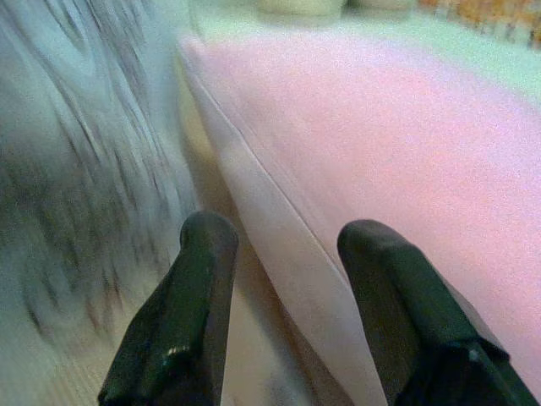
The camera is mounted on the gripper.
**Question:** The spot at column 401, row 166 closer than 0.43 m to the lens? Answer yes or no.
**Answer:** Yes

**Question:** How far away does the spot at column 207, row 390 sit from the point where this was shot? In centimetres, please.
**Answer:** About 6.5 cm from the camera.

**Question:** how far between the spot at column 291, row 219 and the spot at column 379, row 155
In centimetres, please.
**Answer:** ~6.4 cm

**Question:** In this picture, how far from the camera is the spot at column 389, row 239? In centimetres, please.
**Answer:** 8.6 cm from the camera.

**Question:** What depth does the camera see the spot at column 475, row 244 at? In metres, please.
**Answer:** Depth: 0.151 m.

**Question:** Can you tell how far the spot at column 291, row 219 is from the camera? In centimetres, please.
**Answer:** Depth: 19.4 cm.

